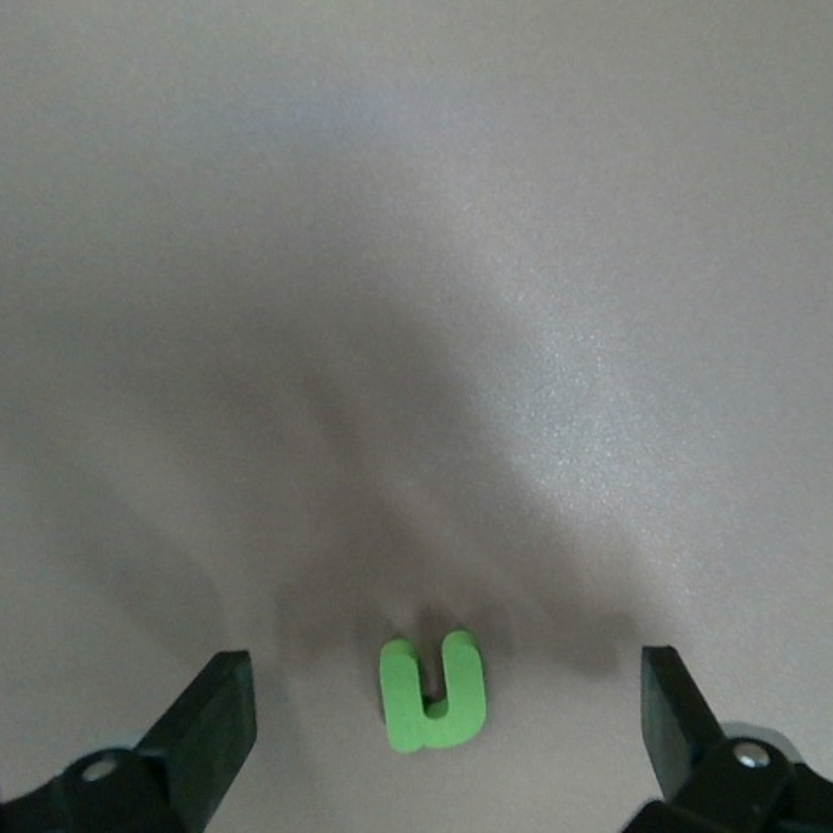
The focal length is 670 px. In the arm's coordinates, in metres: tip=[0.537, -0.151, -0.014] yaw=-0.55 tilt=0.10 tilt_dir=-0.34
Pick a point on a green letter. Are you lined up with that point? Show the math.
Green letter: pixel (464, 696)
Going straight down, the gripper lands at: (448, 663)
Error right in the picture ≈ 0.002 m
Error up in the picture ≈ -0.002 m
Picture right, in the arm's axes = (cos(yaw), sin(yaw)) = (cos(-0.55), sin(-0.55)) = (0.853, -0.523)
Picture up, in the arm's axes = (-sin(yaw), cos(yaw)) = (0.523, 0.853)
Move = error right * picture right + error up * picture up = 0.002 * (0.853, -0.523) + (-0.002) * (0.523, 0.853) = (0.001, -0.003) m
New position = tip + move = (0.537, -0.151) + (0.001, -0.003) = (0.538, -0.154) m
Distance to move = sqrt(0.001^2 + (-0.003)^2) = 0.003 m
Lined up (within 0.02 m)? 0.003 < 0.02, so yes
